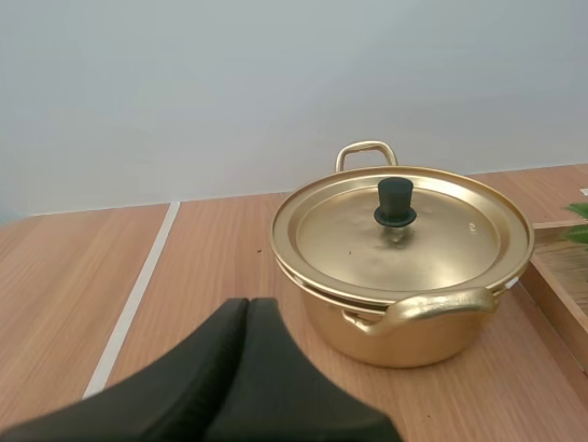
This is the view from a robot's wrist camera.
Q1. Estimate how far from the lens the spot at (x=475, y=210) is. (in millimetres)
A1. Roughly 295mm from the viewpoint.

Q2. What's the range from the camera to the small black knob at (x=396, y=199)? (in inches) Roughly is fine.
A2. Depth: 11in.

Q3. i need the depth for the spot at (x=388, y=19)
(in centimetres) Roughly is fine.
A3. Estimated at 40cm.

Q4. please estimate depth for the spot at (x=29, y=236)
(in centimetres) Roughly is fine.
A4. 48cm from the camera.

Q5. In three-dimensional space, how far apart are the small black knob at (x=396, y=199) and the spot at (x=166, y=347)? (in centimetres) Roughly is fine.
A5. Close to 20cm.

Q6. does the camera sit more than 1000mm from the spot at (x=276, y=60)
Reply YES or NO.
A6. NO

